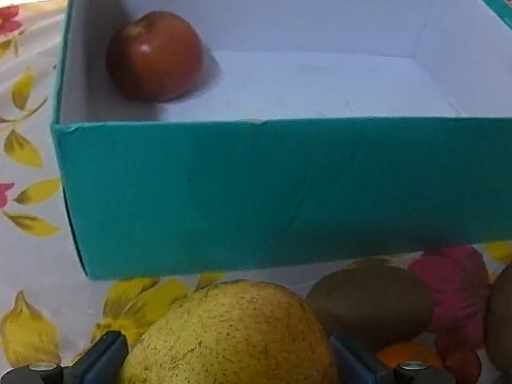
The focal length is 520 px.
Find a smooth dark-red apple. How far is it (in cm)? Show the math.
Pixel: (154, 56)
Endpoints: (114, 85), (197, 34)
Size in pixels = sqrt((197 - 114)^2 + (85 - 34)^2) = 97 px
Actual size: about 6.7 cm
Distance = focal length * actual size / size in pixels = 520 * 6.7 / 97 = 35.9 cm
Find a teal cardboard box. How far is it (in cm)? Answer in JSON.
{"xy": [328, 189], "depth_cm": 23.4}
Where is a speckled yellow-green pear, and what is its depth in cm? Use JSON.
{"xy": [231, 382], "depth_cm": 10.1}
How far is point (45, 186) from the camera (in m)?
0.307
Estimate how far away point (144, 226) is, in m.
0.238
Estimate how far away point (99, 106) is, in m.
0.344
